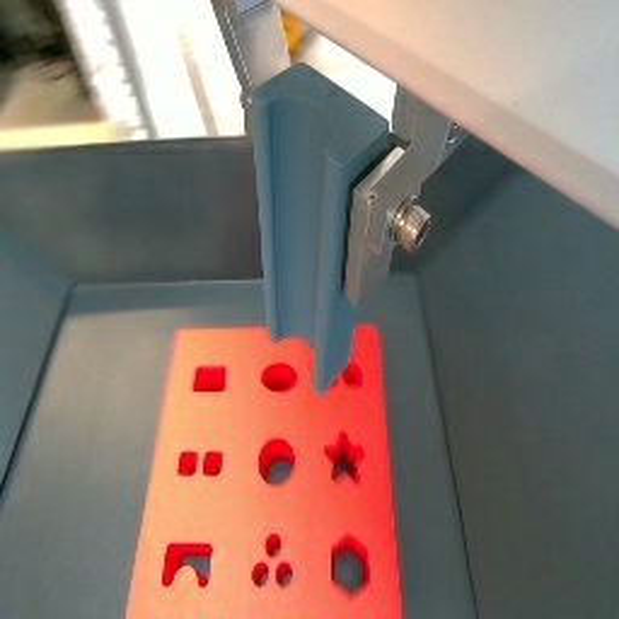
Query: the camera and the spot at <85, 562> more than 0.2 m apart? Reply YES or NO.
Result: YES.
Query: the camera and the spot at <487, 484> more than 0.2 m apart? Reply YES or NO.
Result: YES.
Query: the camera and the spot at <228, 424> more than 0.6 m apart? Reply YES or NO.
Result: NO.
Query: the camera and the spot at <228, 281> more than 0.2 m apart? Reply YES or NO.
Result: YES.
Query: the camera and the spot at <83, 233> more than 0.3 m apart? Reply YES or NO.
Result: YES.
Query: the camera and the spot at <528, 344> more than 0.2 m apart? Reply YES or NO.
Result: YES.
